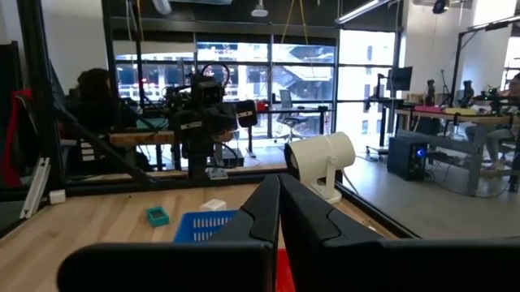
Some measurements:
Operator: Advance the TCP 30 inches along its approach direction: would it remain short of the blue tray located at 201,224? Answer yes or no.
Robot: No
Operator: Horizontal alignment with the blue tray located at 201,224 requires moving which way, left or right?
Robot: Left
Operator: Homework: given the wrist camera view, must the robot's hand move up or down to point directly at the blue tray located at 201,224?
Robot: Down
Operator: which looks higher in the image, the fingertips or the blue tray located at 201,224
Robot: The fingertips
